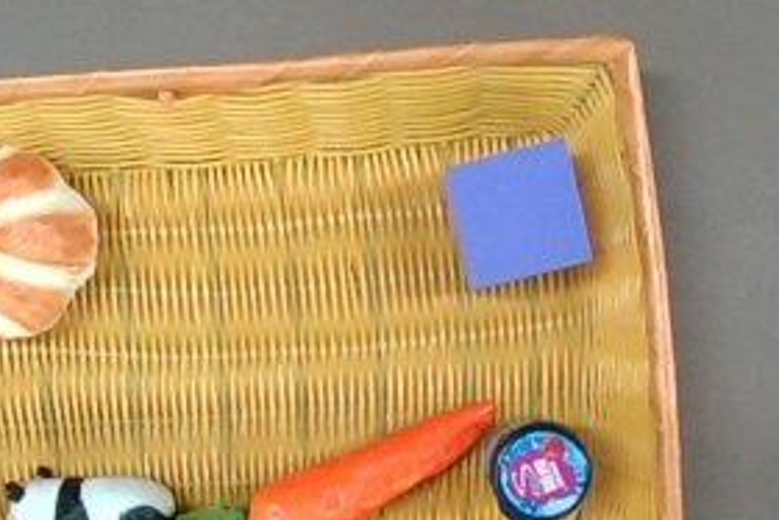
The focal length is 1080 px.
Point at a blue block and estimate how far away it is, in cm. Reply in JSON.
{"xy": [516, 201], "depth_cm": 52.2}
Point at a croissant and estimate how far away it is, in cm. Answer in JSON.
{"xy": [31, 221], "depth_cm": 53.7}
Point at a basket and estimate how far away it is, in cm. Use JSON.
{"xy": [279, 312], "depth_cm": 58.8}
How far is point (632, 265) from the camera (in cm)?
53.5
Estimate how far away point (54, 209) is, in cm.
54.2
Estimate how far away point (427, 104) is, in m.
0.55
